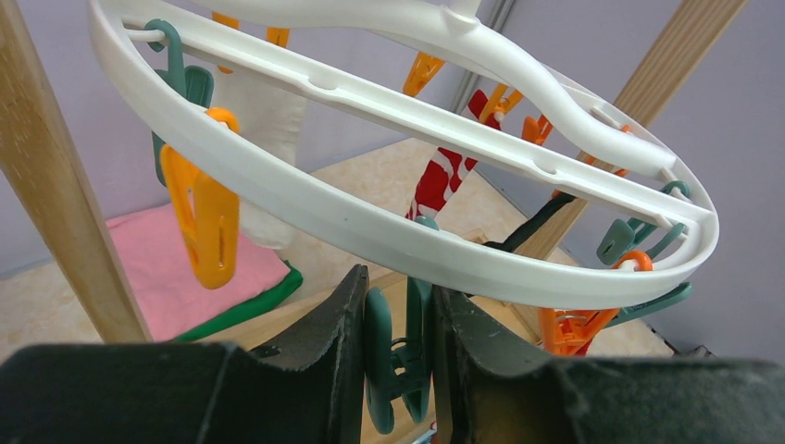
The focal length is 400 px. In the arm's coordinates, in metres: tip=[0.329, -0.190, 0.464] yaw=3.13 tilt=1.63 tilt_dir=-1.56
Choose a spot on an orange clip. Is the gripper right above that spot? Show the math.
Orange clip: pixel (208, 221)
Going straight down, the gripper lands: below the image
Offset right in the image: about -0.069 m
Offset up in the image: about 0.005 m
Image right, in the arm's axes = (cos(yaw), sin(yaw)) = (cos(3.13), sin(3.13)) = (-1.000, 0.012)
Image up, in the arm's axes = (-sin(yaw), cos(yaw)) = (-0.012, -1.000)
Move = offset right * image right + offset up * image up = -0.069 * (-1.000, 0.012) + 0.005 * (-0.012, -1.000) = (0.069, -0.006) m
Goal = tip + move = (0.329, -0.190) + (0.069, -0.006) = (0.398, -0.196) m
Distance to move = sqrt(0.069^2 + (-0.006)^2) = 0.069 m
Lined up (within 0.02 m)? 0.069 >= 0.02, so no
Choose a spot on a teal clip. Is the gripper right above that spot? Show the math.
Teal clip: pixel (385, 360)
Going straight down, the gripper lands: below the image
Offset right in the image: about -0.007 m
Offset up in the image: about -0.038 m (measured in the arm's xy plane; from this camera angle, the point appears above the landing spot)
Image right, in the arm's axes = (cos(yaw), sin(yaw)) = (cos(3.13), sin(3.13)) = (-1.000, 0.012)
Image up, in the arm's axes = (-sin(yaw), cos(yaw)) = (-0.012, -1.000)
Move = offset right * image right + offset up * image up = -0.007 * (-1.000, 0.012) + (-0.038) * (-0.012, -1.000) = (0.007, 0.038) m
Goal = tip + move = (0.329, -0.190) + (0.007, 0.038) = (0.336, -0.152) m
Distance to move = sqrt(0.007^2 + 0.038^2) = 0.039 m
Lined up (within 0.02 m)? 0.039 >= 0.02, so no
